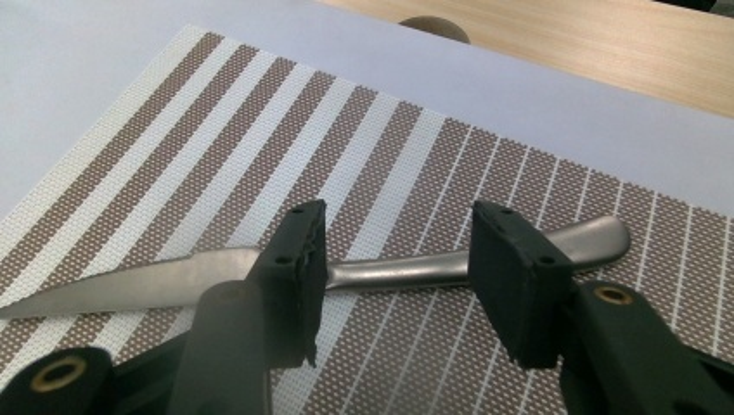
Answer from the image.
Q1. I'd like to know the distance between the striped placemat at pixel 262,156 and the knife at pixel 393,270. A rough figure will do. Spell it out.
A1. eight centimetres

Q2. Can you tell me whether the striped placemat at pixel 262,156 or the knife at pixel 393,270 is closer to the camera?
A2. the knife

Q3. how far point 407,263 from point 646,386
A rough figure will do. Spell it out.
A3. nine centimetres

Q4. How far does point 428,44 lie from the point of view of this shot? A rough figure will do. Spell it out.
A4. nineteen centimetres

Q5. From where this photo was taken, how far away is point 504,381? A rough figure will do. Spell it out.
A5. twelve centimetres

